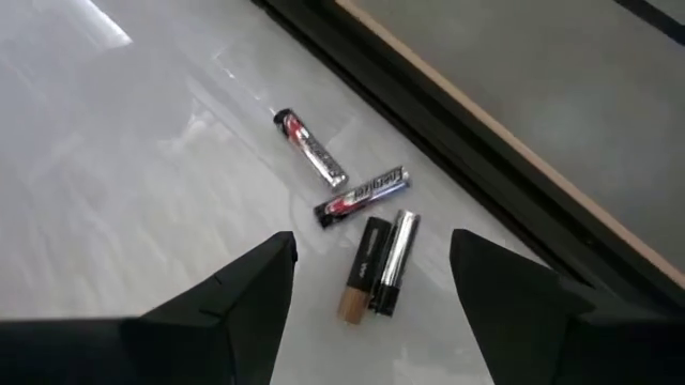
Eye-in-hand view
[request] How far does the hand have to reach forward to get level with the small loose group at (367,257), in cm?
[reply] 3.0 centimeters.
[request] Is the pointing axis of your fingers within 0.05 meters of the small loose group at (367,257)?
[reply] Yes.
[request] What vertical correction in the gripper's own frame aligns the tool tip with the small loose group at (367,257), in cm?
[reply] Down by 2.1 centimeters.
